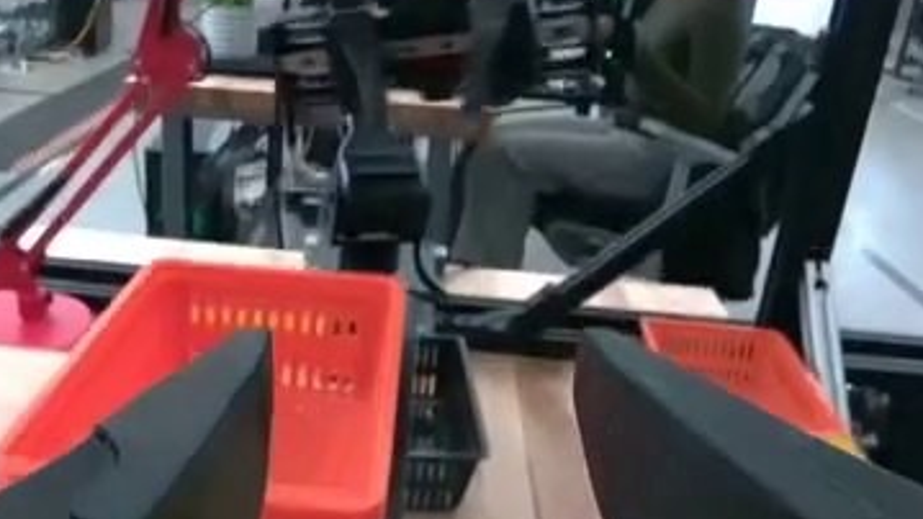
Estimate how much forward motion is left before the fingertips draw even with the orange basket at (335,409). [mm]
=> around 229 millimeters
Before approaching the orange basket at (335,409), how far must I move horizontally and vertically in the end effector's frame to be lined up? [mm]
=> left by 23 millimeters, down by 151 millimeters
